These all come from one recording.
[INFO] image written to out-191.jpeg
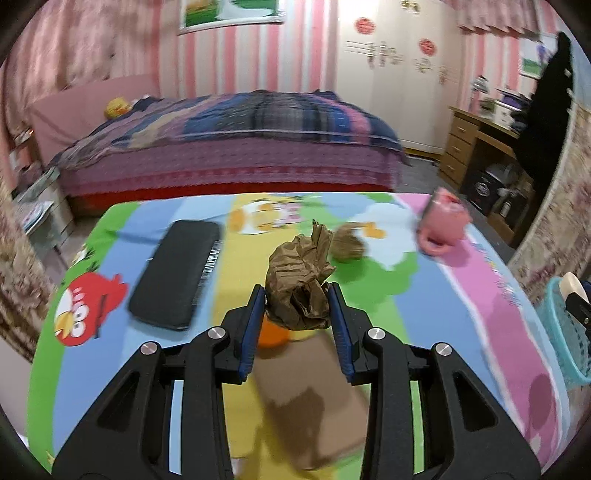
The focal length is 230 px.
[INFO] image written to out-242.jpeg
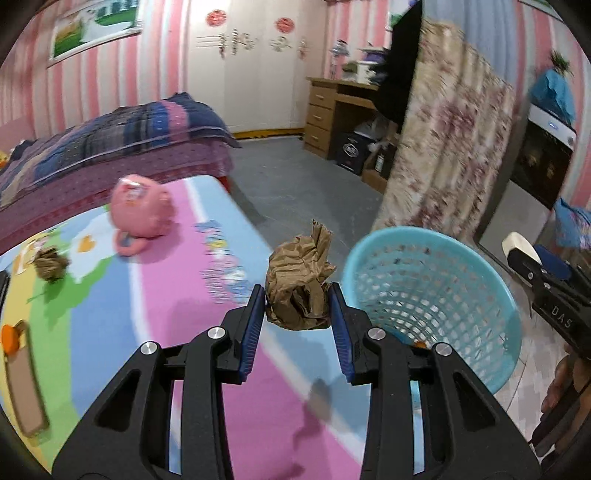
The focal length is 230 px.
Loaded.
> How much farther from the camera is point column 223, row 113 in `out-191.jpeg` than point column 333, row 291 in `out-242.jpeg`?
2.8 ft
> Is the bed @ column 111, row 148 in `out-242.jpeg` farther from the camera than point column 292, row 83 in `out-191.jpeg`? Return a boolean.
false
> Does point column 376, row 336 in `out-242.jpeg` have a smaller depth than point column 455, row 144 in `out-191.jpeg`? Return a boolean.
true
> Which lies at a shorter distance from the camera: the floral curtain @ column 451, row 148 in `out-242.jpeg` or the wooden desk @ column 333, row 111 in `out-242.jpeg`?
the floral curtain
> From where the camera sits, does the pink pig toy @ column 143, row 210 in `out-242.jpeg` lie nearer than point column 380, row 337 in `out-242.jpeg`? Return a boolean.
false
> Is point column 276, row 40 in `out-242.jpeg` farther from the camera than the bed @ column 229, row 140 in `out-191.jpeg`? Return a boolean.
true
